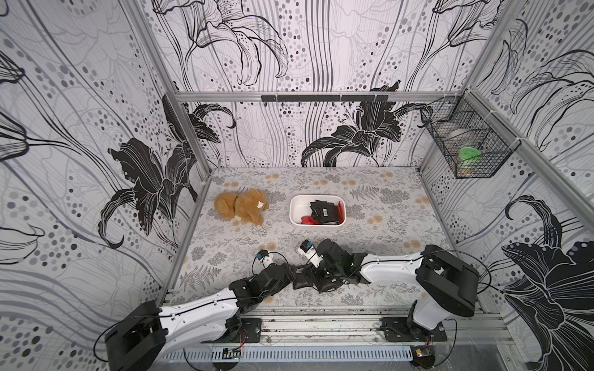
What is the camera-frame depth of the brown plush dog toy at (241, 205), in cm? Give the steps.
Edge pixels: (238, 219), (244, 191)
Real span ~ 13.3 cm
Apparent span = sqrt((244 - 238)**2 + (219 - 191)**2) = 29 px
Focal length ~ 230 px
Depth = focal length * real span / apparent span = 230 * 13.3 / 29 = 105.5 cm
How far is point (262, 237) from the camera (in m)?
0.980
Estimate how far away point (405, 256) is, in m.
0.536
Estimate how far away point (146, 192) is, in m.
0.801
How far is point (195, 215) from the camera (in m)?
1.102
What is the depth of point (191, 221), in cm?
108.8
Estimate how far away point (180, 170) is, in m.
1.033
